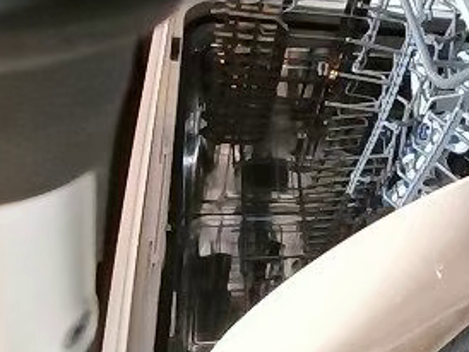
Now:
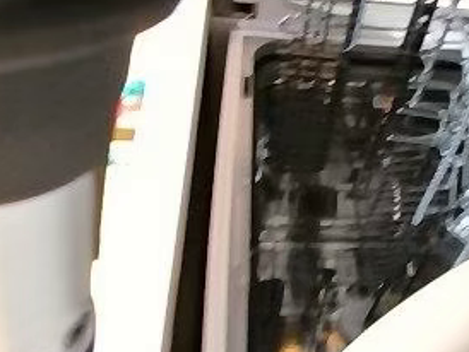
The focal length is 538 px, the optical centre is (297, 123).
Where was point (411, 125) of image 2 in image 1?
[354, 91]
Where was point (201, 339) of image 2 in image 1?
[106, 316]
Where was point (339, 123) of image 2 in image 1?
[282, 91]
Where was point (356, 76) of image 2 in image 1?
[300, 40]
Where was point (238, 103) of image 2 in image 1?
[165, 65]
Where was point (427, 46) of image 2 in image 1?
[372, 9]
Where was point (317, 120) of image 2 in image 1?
[256, 87]
